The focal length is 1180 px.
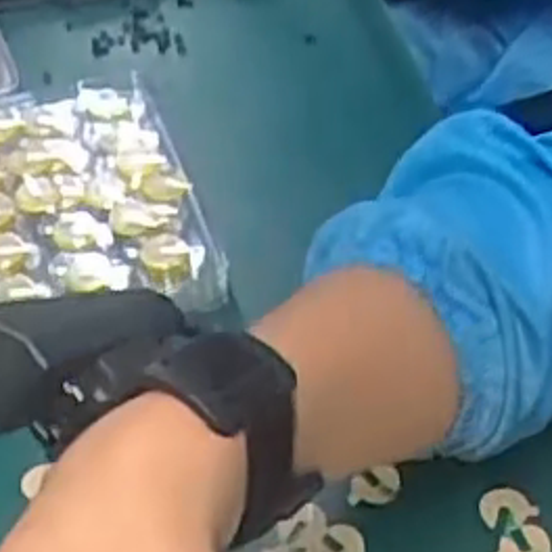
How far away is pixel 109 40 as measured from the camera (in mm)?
652

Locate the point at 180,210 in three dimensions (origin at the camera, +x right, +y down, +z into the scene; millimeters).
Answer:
(-40, -28, 510)

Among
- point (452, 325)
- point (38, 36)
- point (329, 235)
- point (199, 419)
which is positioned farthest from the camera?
point (38, 36)

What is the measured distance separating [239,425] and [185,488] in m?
0.03

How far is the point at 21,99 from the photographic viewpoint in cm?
56.2

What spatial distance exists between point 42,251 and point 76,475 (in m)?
0.22

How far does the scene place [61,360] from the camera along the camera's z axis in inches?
12.79

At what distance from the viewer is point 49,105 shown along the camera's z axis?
559mm

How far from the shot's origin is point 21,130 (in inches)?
21.57

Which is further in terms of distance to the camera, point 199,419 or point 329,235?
point 329,235

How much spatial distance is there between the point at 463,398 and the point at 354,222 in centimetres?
7.1

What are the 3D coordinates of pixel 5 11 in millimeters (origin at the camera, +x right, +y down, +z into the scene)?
(-147, -144, 662)

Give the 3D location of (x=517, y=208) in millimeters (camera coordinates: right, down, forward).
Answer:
(82, -23, 396)

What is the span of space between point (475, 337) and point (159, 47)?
12.97 inches

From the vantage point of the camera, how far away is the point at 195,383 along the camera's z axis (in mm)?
310

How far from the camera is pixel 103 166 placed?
53.4 centimetres

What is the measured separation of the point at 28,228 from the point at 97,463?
23.2 centimetres

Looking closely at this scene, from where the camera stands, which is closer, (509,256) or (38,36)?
(509,256)

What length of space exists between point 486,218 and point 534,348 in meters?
0.05

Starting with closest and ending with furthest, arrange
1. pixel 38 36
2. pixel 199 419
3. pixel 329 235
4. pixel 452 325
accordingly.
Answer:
pixel 199 419, pixel 452 325, pixel 329 235, pixel 38 36

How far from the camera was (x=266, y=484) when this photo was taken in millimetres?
314

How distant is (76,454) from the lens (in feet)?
0.98
